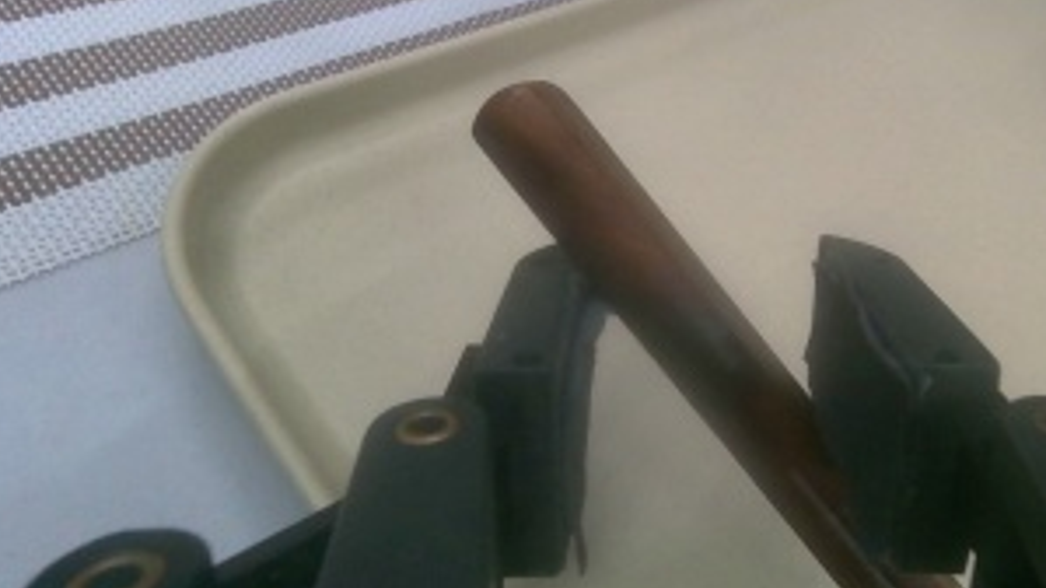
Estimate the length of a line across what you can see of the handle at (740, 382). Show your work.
Physical span ≈ 1.2 cm
Opposite edges: (700, 415), (774, 356)
Span in pixels = √((774 - 700)² + (415 - 356)²) = 95 px
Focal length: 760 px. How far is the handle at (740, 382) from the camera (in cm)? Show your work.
Distance = focal length × physical span / span in pixels = 760 × 1.2 / 95 = 9.6 cm
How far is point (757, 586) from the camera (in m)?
0.13
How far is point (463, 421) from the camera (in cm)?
6.9
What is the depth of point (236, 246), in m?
0.13
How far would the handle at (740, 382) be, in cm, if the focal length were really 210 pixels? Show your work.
Distance = focal length × physical span / span in pixels = 210 × 1.2 / 95 = 2.7 cm
